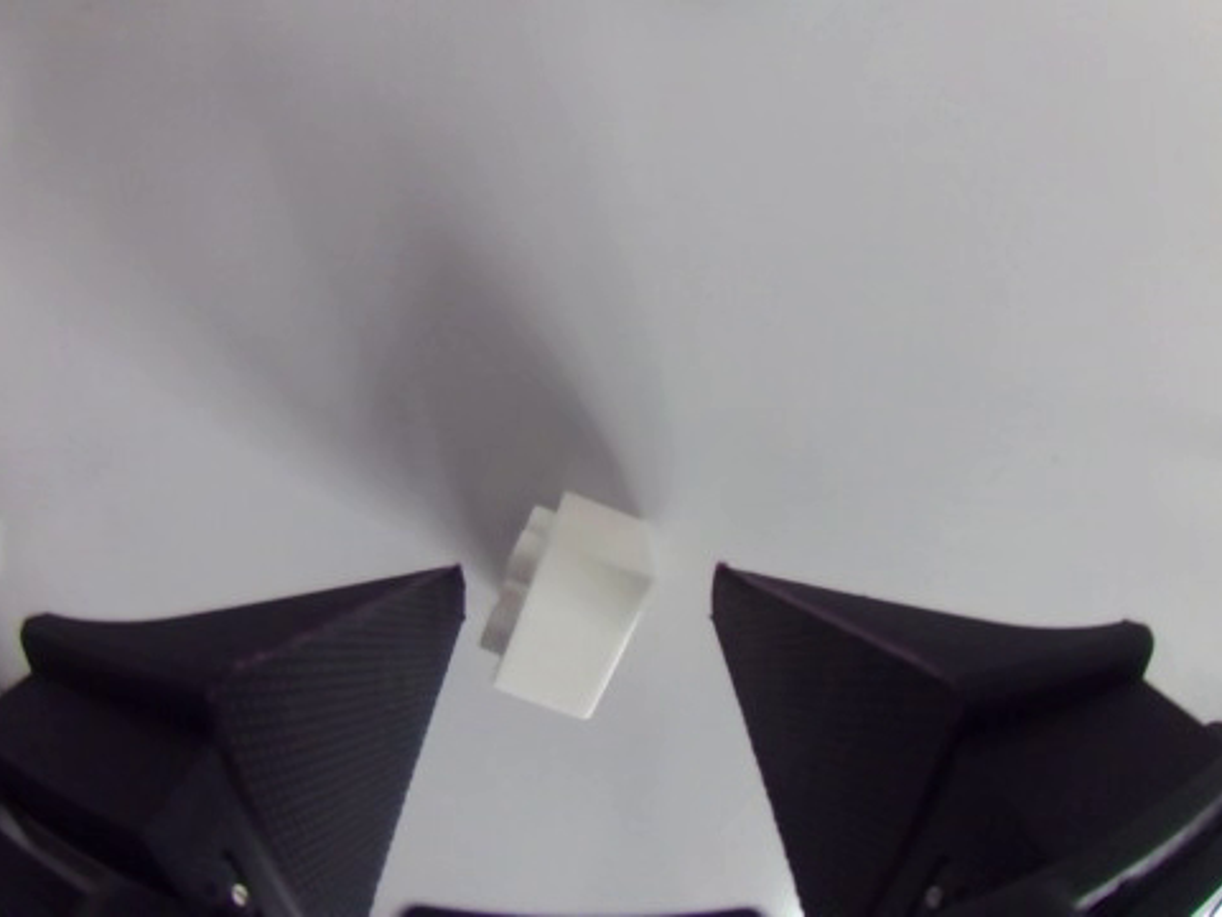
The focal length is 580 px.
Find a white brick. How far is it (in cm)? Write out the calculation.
Position in the image: (574, 612)
Opposite edges: (502, 580), (634, 627)
Apparent size = √((634 - 502)² + (627 - 580)²) = 140 px
True size ≈ 2.5 cm
Distance from the camera = focal length · true size / apparent size = 580 · 2.5 / 140 = 10.4 cm
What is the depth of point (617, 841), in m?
0.139
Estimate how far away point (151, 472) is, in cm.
12.7
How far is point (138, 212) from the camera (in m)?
0.116
